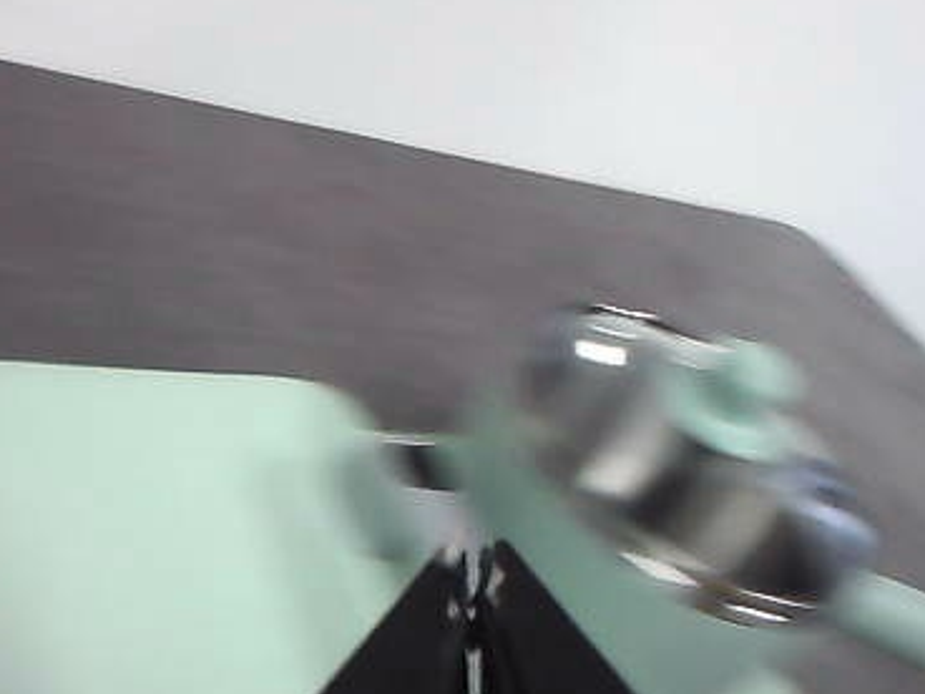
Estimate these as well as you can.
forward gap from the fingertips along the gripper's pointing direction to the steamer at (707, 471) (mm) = 252
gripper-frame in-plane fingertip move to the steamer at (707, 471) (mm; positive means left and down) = [-81, 124]
